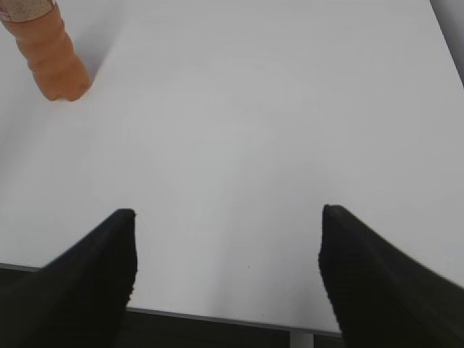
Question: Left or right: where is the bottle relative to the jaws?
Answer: left

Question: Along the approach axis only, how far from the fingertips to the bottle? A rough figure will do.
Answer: approx. 32 cm

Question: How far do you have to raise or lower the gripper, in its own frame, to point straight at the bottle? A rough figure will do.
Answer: 3 cm up

